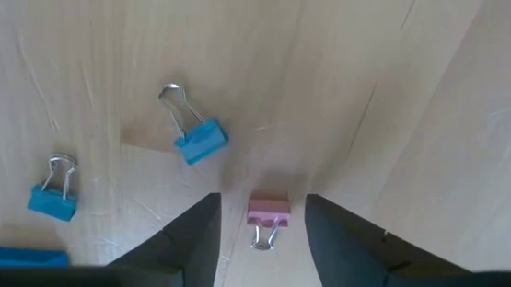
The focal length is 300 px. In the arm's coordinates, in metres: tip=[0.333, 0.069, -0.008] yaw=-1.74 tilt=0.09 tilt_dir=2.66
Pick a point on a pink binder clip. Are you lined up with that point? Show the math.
Pink binder clip: at (268, 213)
Going straight down, the gripper lands at: (263, 213)
Error right in the image ≈ 0.001 m
Error up in the image ≈ 0.000 m
Image right, in the arm's axes = (cos(yaw), sin(yaw)) = (cos(-1.74), sin(-1.74)) = (-0.168, -0.986)
Image up, in the arm's axes = (-sin(yaw), cos(yaw)) = (0.986, -0.168)
Move = error right × image right + error up × image up = 0.001 × (-0.168, -0.986) + 0.000 × (0.986, -0.168) = (0.000, -0.001) m
Target = tip + move = (0.333, 0.069) + (0.000, -0.001) = (0.333, 0.068) m
Distance to move = √(0.000² + (-0.001)²) = 0.001 m
Lined up (within 0.02 m)? 0.001 < 0.02, so yes
